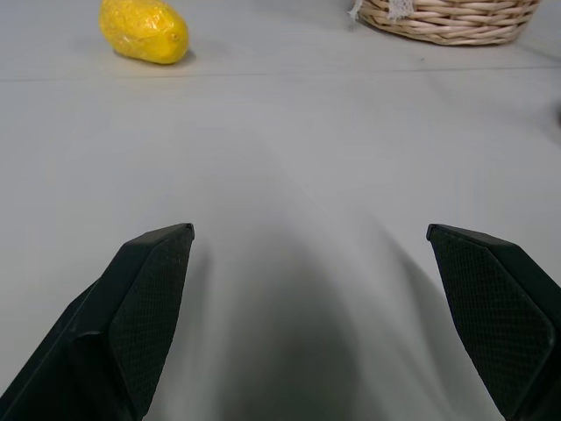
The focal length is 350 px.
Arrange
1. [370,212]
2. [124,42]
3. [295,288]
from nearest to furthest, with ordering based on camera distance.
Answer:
[295,288], [370,212], [124,42]

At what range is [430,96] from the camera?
25.5 centimetres

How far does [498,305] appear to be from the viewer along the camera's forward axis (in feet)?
0.23

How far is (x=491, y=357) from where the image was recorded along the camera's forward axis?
0.233 feet

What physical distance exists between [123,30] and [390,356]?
0.27m

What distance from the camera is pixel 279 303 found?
0.12 meters

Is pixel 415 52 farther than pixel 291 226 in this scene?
Yes

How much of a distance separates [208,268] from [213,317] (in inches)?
0.79

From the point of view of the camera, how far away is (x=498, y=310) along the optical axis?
0.226ft

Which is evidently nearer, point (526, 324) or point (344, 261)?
point (526, 324)

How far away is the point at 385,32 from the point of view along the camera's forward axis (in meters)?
0.38

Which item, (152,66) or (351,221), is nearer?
(351,221)

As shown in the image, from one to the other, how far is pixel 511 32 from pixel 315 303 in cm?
37.4

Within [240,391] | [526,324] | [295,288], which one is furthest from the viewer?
[295,288]

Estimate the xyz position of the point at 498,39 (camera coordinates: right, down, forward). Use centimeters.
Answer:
(21.7, -17.2, 34.1)

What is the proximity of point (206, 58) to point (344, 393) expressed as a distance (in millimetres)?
278

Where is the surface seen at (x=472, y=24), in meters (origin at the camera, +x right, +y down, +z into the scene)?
(0.181, -0.178, 0.324)

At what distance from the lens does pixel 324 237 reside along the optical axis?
143 mm

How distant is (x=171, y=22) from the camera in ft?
0.80

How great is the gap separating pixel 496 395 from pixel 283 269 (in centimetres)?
7.6

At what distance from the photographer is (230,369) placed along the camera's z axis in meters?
0.10

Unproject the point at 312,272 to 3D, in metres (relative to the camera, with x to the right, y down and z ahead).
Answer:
(0.012, 0.023, 0.130)

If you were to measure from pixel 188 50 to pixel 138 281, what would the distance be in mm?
289
